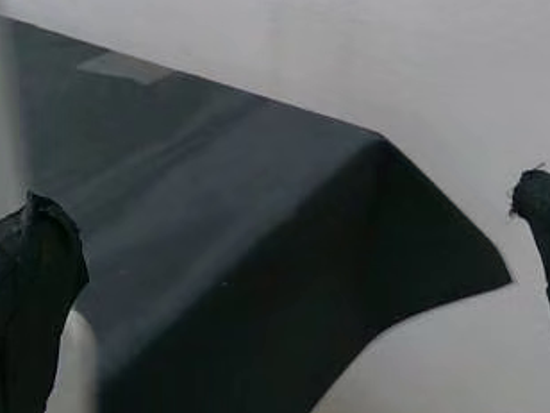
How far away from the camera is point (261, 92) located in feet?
1.622

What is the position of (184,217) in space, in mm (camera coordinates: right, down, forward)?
(-41, 5, 323)

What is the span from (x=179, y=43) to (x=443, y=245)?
23.4 centimetres

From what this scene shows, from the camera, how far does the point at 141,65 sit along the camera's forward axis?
480 mm

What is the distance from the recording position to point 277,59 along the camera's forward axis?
18.79 inches

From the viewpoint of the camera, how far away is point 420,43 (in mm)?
426

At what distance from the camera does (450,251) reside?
1.387 ft

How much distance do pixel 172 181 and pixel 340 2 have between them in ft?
0.555

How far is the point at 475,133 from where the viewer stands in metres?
0.434

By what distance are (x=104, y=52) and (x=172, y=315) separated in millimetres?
277

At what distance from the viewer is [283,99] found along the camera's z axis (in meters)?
0.487

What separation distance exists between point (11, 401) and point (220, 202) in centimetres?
25.7

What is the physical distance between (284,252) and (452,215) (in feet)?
0.413

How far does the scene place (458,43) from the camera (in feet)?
1.363

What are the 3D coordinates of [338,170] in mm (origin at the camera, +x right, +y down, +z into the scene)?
(32, -18, 368)

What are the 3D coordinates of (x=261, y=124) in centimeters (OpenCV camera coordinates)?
(-0.8, -4.6, 41.0)

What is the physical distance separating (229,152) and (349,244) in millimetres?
80

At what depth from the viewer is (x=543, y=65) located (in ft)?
1.308
